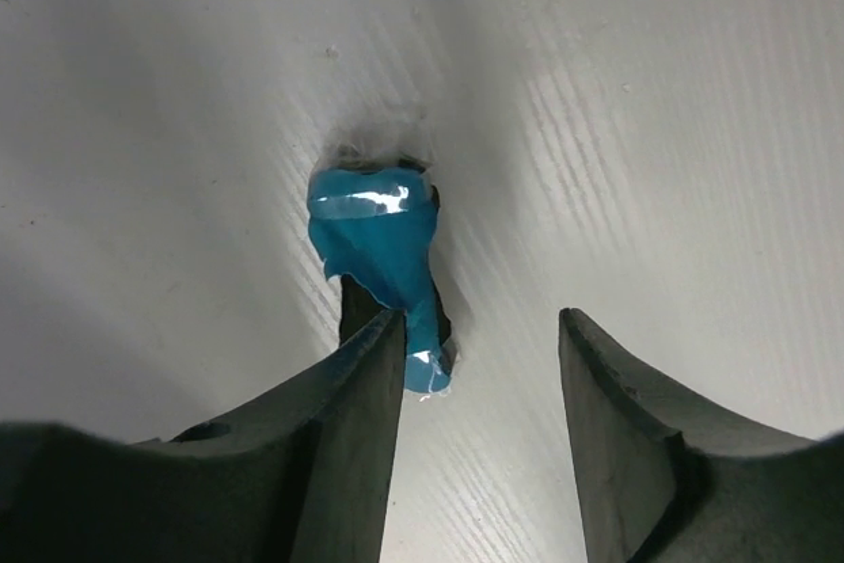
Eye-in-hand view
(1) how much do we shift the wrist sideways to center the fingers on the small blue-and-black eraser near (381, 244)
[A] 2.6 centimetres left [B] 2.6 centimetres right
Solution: [A] 2.6 centimetres left
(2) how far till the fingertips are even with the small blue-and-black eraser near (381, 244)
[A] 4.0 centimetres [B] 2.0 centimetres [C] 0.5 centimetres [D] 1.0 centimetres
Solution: [B] 2.0 centimetres
